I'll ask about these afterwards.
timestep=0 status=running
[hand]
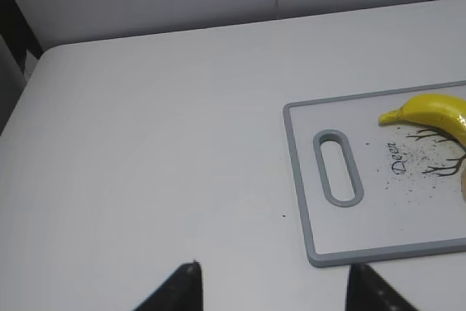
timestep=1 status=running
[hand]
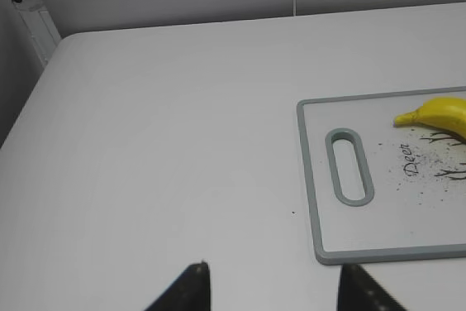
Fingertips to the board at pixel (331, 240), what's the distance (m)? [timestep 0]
0.269 m

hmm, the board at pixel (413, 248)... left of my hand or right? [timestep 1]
Right

